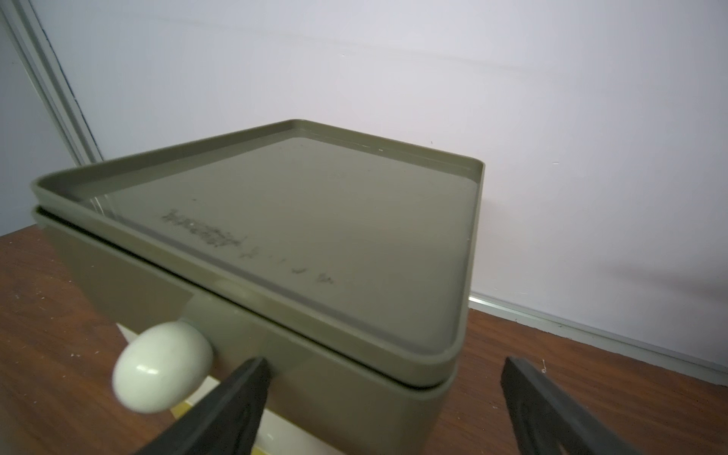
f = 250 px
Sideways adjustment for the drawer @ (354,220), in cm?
left 1.3

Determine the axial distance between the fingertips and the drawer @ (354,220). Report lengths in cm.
6.2

